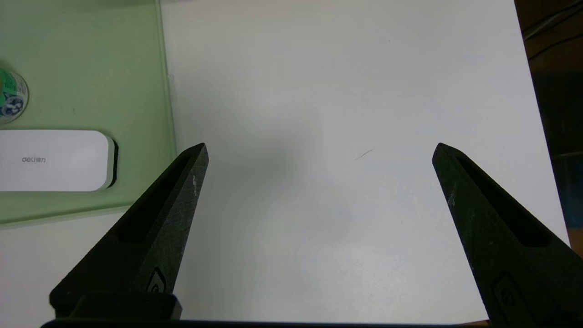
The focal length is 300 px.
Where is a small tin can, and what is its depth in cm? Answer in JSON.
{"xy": [12, 85], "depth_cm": 30.5}
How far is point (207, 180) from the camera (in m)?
0.319
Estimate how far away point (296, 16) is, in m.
0.341
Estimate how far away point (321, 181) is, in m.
0.320
